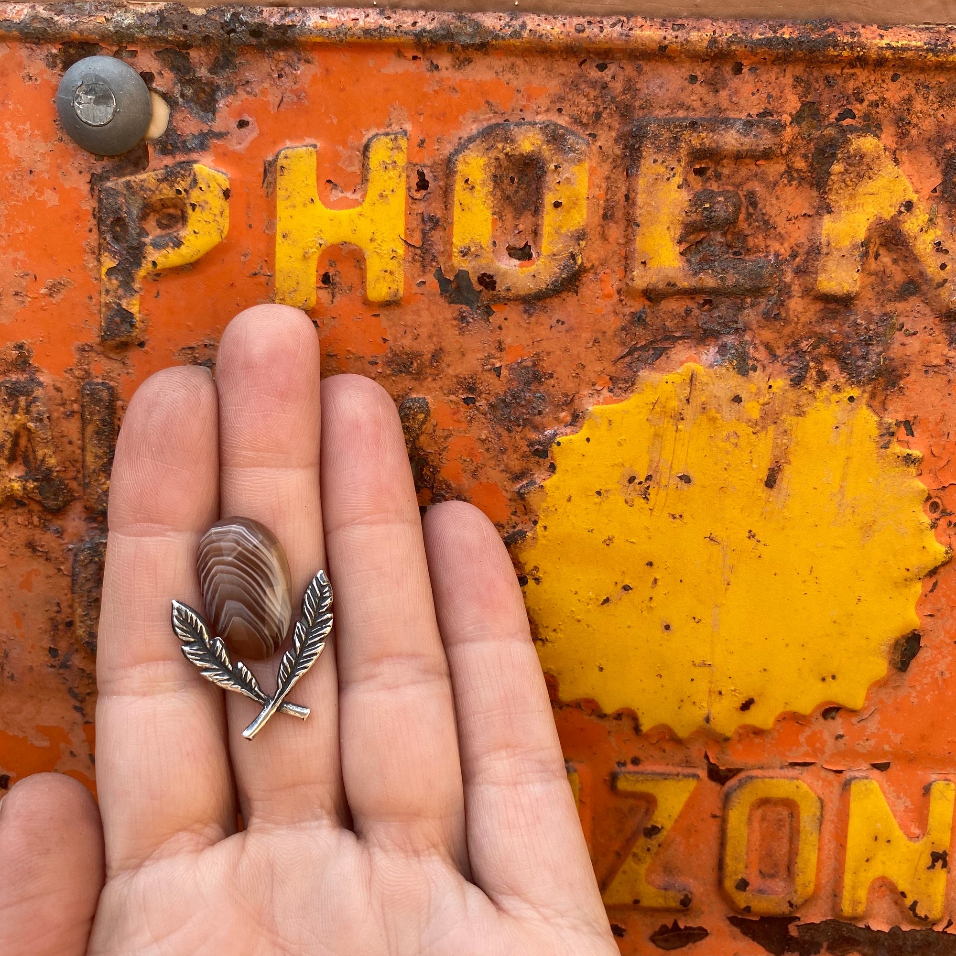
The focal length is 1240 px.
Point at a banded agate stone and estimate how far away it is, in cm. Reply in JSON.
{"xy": [245, 586], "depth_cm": 18.9}
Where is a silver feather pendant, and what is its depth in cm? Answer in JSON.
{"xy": [239, 672], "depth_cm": 19.3}
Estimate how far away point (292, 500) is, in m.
0.196
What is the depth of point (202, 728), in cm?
19.3
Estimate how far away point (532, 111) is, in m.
0.200
